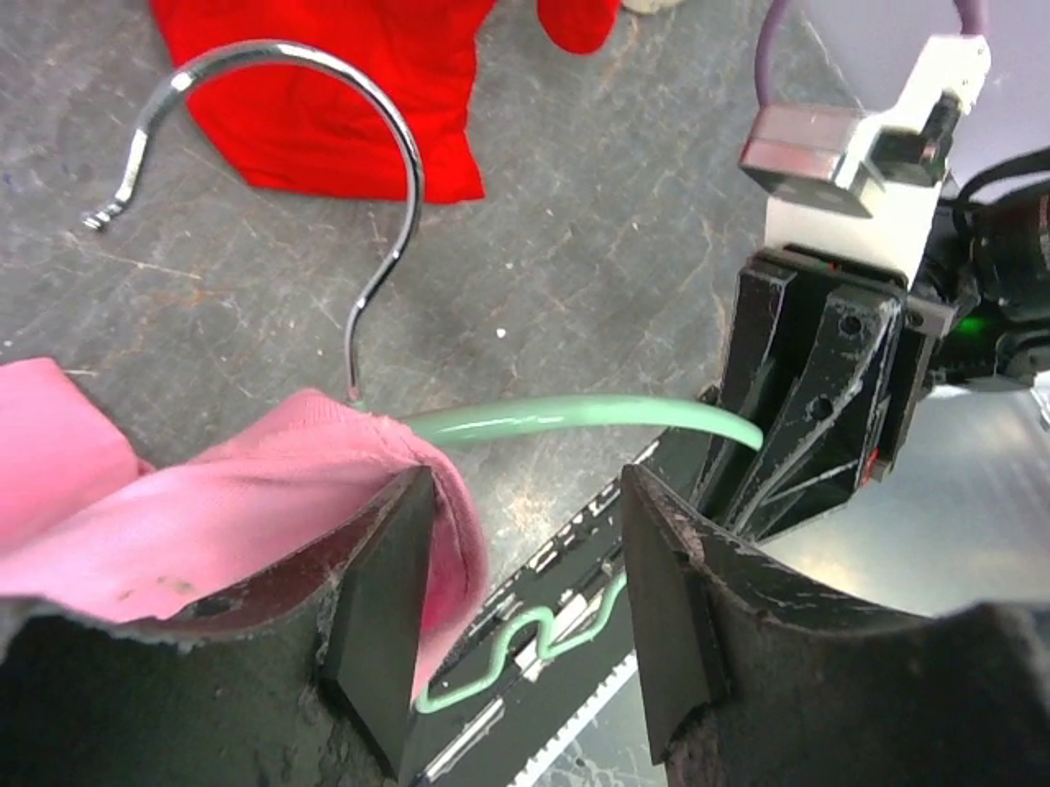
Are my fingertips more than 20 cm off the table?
yes
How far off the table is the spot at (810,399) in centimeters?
approx. 28.6 cm
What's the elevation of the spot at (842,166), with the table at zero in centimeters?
approx. 32.7 cm
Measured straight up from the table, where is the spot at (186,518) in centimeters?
approx. 30.7 cm
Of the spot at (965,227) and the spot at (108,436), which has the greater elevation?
the spot at (965,227)
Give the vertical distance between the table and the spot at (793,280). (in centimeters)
approx. 28.4 cm
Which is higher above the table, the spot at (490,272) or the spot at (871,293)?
the spot at (871,293)
